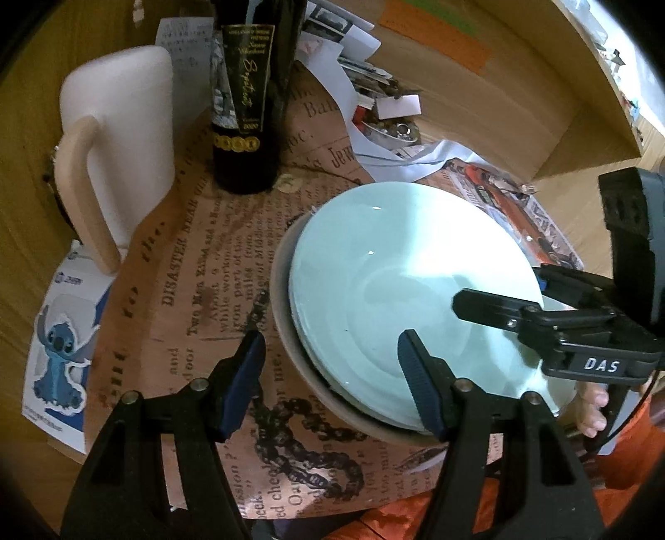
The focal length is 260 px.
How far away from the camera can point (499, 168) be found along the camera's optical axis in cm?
48.0

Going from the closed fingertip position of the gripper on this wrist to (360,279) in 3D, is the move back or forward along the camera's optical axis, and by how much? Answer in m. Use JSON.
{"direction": "forward", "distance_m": 0.027}

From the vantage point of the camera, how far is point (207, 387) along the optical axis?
70 millimetres

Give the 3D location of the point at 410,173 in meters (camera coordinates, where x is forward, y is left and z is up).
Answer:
(0.340, -0.113, 0.137)

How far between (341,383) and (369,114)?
0.36 meters

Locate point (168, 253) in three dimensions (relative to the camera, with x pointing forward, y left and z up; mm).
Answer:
(172, 130, 11)

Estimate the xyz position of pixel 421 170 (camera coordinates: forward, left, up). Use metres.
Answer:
(0.357, -0.137, 0.150)

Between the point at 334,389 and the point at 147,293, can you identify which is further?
the point at 147,293

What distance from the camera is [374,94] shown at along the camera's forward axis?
27.2 centimetres

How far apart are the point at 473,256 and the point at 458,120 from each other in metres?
0.40

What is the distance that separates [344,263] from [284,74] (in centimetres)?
15.8

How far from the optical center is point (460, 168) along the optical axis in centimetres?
46.2

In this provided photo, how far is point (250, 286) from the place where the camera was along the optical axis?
0.554 ft

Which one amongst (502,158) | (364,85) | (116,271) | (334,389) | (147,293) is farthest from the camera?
(502,158)

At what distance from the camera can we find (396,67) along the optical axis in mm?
316

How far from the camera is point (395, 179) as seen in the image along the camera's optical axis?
318 mm

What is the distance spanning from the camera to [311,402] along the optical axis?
5.21 inches

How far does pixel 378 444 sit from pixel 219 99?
26.9 cm

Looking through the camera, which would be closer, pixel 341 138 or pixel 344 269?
pixel 344 269

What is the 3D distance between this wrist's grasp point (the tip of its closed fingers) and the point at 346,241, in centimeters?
5.3

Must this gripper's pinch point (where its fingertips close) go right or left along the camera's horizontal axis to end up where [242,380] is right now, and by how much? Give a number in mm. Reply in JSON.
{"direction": "left", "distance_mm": 32}

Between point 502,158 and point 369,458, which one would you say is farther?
point 502,158

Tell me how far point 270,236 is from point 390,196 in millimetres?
102

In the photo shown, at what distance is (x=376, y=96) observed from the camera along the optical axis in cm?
27.6

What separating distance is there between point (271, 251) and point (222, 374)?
4.99 inches

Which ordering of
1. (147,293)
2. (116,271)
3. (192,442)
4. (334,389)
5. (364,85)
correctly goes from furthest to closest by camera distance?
(364,85) → (147,293) → (116,271) → (334,389) → (192,442)

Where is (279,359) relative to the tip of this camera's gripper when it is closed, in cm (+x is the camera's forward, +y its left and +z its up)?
(1.1, 3.0, -1.9)
